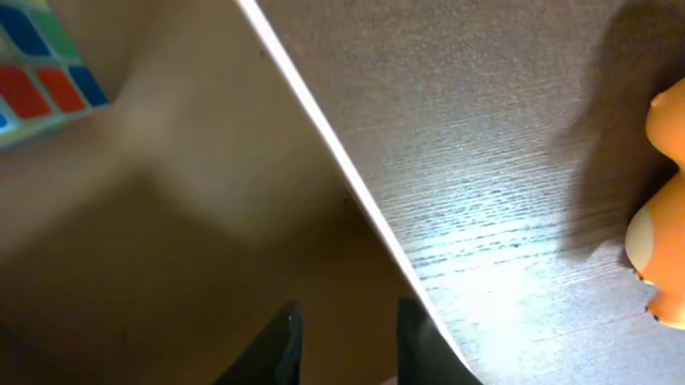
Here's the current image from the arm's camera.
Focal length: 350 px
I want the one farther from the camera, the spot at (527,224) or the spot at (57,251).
The spot at (527,224).
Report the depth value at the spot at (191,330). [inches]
8 in.
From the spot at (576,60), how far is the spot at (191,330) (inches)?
10 in.
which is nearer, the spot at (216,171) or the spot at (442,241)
The spot at (216,171).
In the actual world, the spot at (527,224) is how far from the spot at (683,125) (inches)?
3 in.
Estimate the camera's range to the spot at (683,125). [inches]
6 in.
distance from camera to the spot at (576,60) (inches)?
7 in.
